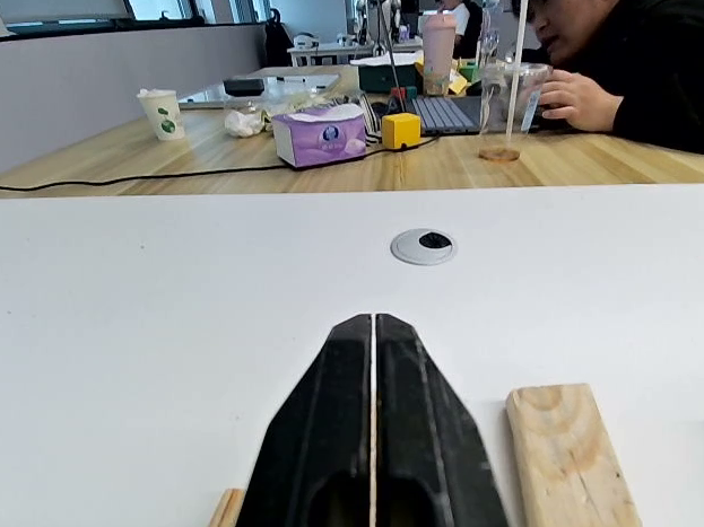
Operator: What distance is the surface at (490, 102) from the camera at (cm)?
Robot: The depth is 52.8 centimetres.
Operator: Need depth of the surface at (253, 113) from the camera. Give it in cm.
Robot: I'd estimate 73.4 centimetres.
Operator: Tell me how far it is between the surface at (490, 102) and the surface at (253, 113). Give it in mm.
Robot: I get 462 millimetres.
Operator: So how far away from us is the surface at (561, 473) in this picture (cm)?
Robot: That's 12.8 centimetres.
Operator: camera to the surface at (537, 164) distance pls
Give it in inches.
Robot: That's 20.0 inches.
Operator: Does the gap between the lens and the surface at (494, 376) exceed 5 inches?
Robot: Yep.
